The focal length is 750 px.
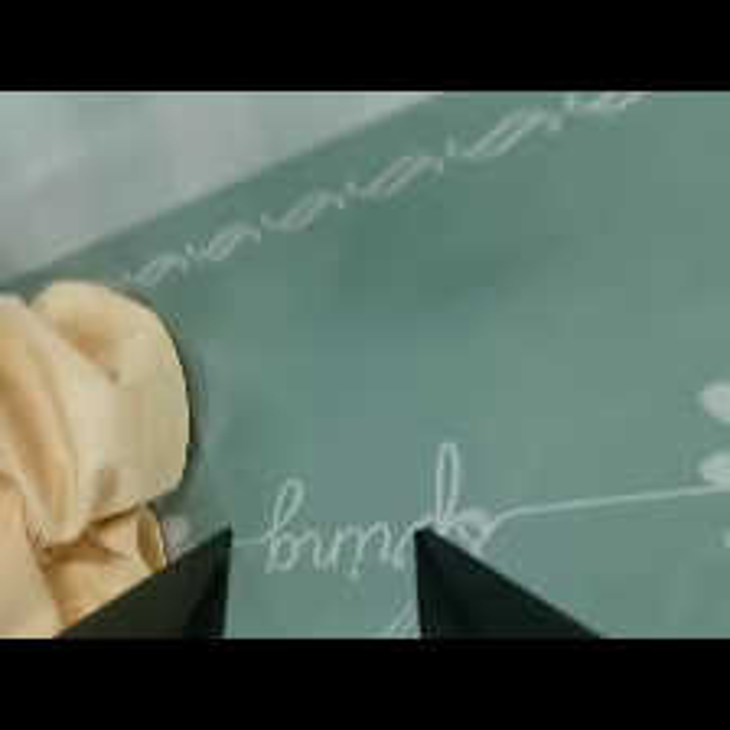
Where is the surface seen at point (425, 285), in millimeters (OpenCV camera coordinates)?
(34, -37, 232)

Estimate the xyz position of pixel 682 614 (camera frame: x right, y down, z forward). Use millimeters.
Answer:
(105, 60, 216)

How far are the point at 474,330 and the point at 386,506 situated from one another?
0.070m

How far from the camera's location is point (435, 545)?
182 millimetres

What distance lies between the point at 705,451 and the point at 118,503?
0.204 meters

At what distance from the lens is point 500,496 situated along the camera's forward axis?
23.6 centimetres

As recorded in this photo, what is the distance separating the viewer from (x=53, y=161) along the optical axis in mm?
298

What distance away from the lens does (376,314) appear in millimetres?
243

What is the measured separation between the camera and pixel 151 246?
284 mm

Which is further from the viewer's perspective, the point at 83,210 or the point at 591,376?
the point at 83,210

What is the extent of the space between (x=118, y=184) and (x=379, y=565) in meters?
0.173

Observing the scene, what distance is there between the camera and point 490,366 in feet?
0.747

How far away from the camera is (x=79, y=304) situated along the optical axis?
29.4cm

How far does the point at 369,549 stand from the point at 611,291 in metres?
0.119

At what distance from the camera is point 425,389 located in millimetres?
240

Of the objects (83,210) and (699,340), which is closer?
(699,340)

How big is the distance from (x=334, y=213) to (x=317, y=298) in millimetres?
29

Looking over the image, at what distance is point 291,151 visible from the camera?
244 mm

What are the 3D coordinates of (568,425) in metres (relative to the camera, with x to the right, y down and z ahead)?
(0.074, 0.006, 0.221)

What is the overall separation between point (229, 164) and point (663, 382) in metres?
0.156

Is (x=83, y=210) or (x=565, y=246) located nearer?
(x=565, y=246)
